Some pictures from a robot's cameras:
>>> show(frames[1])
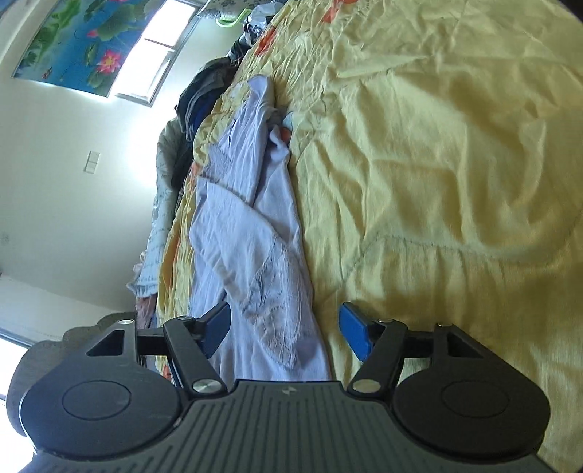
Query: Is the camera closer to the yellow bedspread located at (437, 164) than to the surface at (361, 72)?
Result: yes
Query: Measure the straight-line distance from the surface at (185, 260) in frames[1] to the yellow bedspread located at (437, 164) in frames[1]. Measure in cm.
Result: Roughly 51.2 cm in a straight line.
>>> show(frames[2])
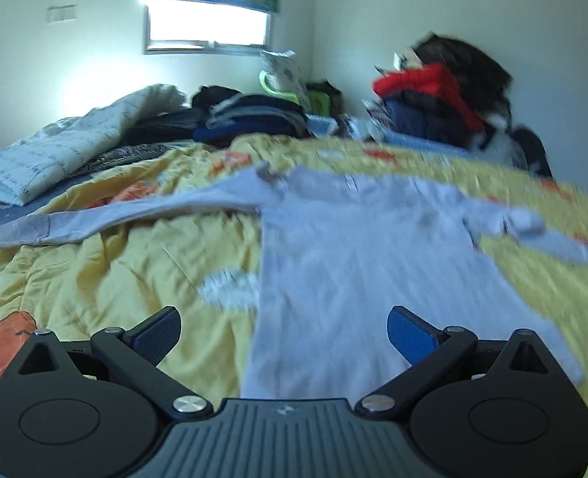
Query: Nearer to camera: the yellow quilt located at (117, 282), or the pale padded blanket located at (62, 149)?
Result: That would be the yellow quilt.
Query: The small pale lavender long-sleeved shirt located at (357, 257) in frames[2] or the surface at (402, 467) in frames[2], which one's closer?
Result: It's the surface at (402, 467) in frames[2].
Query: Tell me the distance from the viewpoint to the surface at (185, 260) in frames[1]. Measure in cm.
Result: Somewhere near 53.6 cm.
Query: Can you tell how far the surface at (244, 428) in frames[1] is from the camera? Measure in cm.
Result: About 4.4 cm.
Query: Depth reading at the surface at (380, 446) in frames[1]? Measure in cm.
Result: 3.8 cm or so.
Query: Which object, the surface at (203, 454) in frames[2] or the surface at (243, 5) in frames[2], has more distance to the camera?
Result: I'd go with the surface at (243, 5) in frames[2].
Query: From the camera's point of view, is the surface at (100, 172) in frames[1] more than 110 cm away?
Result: yes
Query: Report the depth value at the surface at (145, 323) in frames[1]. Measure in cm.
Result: The depth is 120.3 cm.
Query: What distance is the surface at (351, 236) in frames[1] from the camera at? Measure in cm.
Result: Around 16.6 cm.
